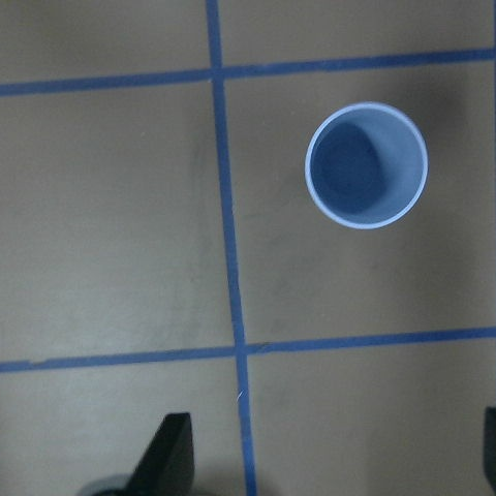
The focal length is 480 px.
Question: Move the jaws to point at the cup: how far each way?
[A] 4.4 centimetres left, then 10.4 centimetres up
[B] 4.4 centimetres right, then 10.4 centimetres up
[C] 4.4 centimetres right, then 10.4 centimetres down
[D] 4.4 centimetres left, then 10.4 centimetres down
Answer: [B]

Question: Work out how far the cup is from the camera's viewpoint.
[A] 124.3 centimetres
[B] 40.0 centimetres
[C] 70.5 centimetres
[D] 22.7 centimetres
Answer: [B]

